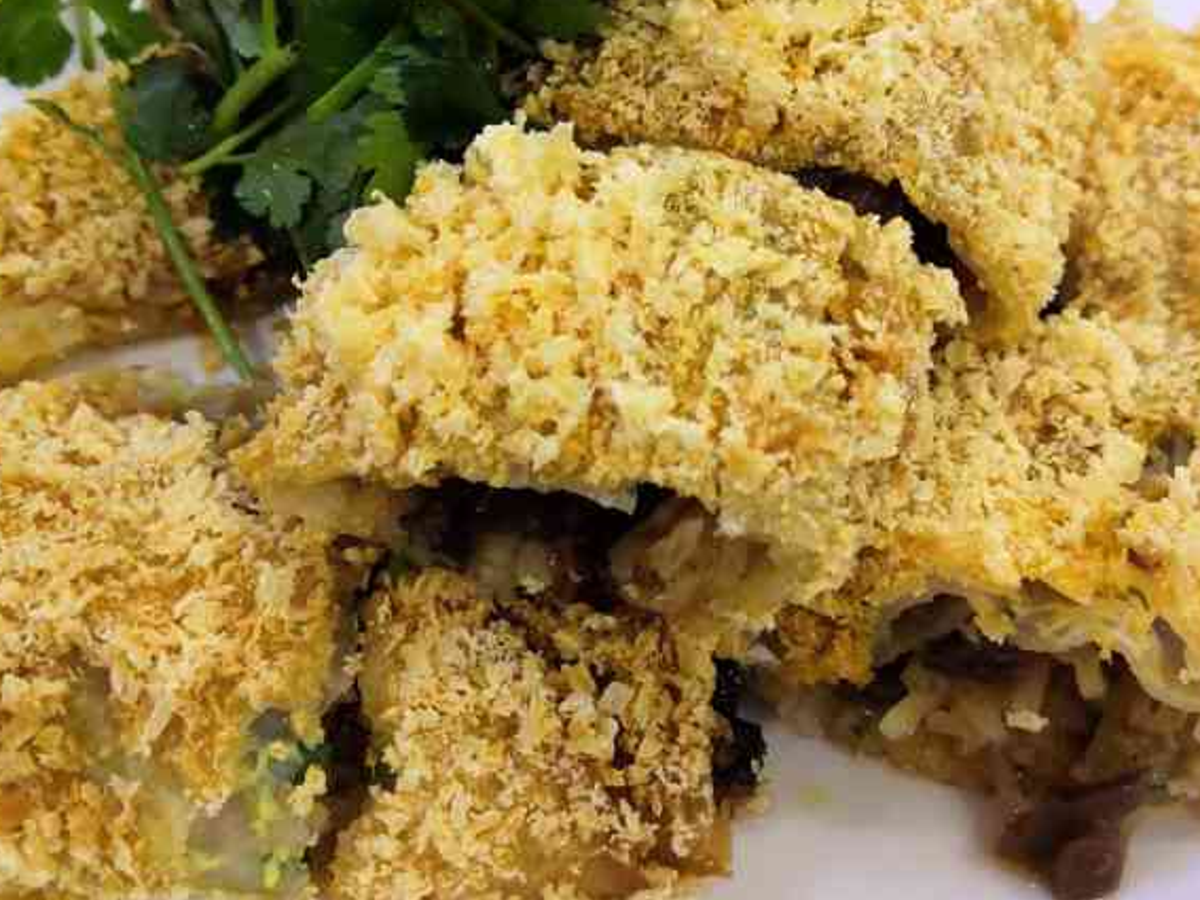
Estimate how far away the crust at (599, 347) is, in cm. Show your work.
Opposite edges: (307, 277), (908, 438)
Physical size ≈ 6.5 cm
Size in the image = √((908 − 307)² + (438 − 277)²) = 622 px
Focal length ≈ 1540 px
Depth = focal length × physical size ÷ size in the image = 1540 × 6.5 ÷ 622 = 16.1 cm
